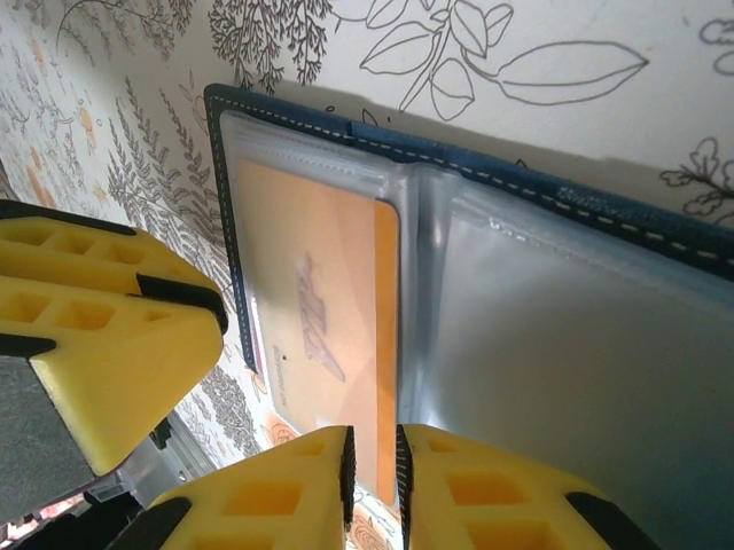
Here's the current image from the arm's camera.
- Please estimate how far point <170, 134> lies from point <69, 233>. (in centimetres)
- 5 centimetres
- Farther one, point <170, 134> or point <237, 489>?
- point <170, 134>
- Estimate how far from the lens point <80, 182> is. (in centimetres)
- 27 centimetres
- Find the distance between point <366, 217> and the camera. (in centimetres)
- 8 centimetres
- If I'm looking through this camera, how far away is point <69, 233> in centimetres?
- 12 centimetres
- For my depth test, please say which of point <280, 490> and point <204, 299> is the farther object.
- point <204, 299>
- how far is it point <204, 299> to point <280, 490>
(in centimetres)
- 7 centimetres
